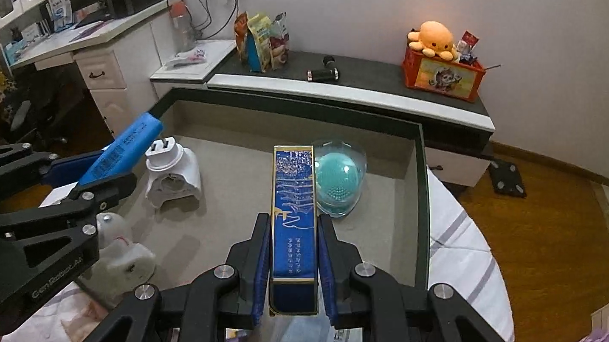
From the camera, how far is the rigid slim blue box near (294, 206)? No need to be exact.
About 4 inches
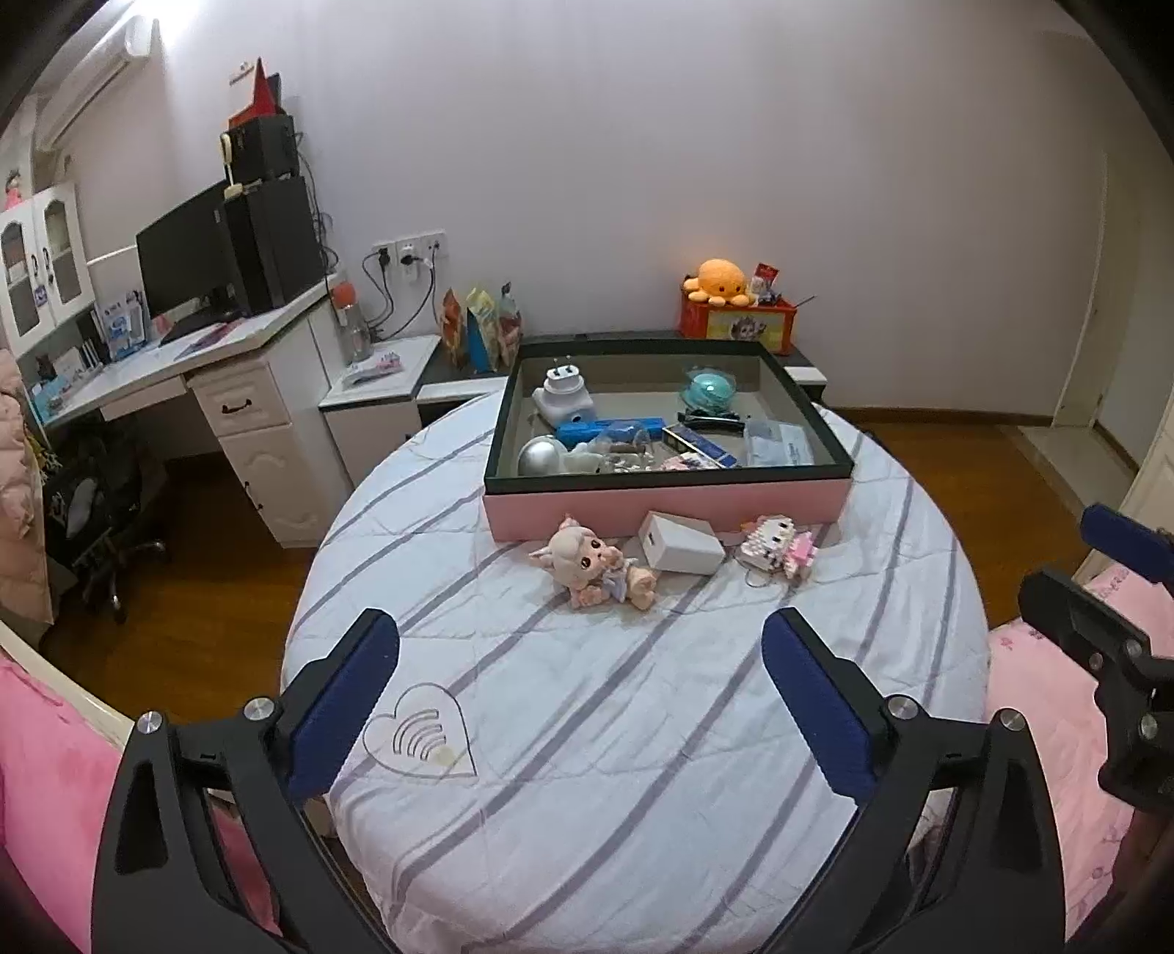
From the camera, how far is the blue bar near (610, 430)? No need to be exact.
About 15 inches
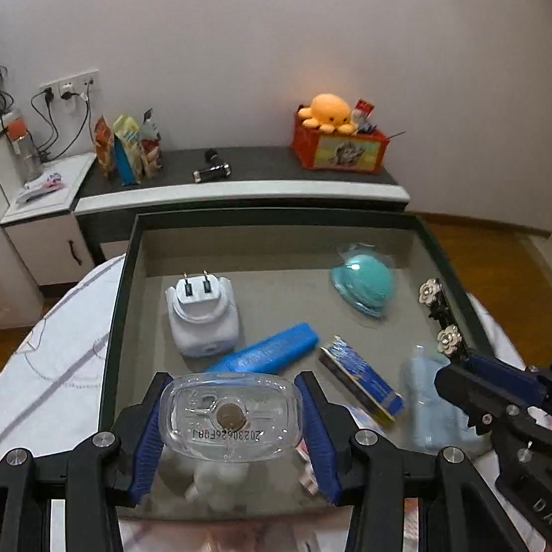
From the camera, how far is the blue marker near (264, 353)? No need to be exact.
About 8 inches
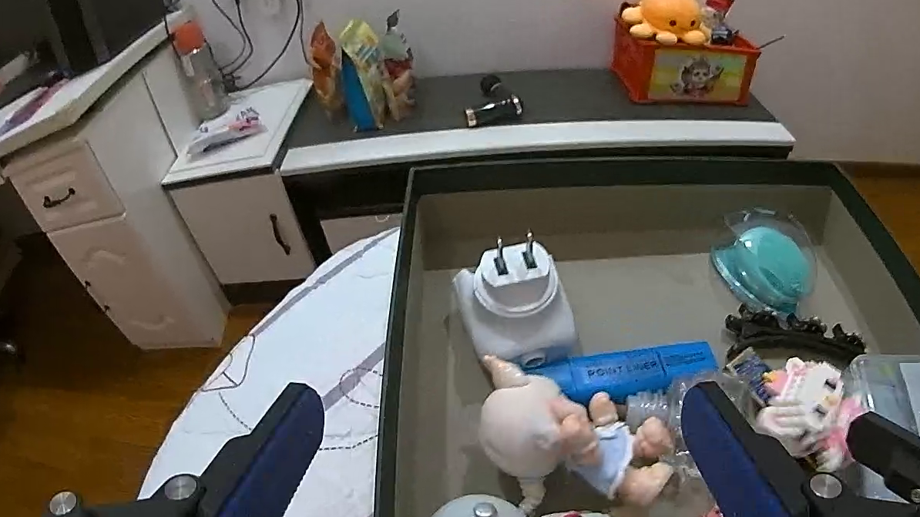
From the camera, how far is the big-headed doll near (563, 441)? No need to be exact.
About 6 inches
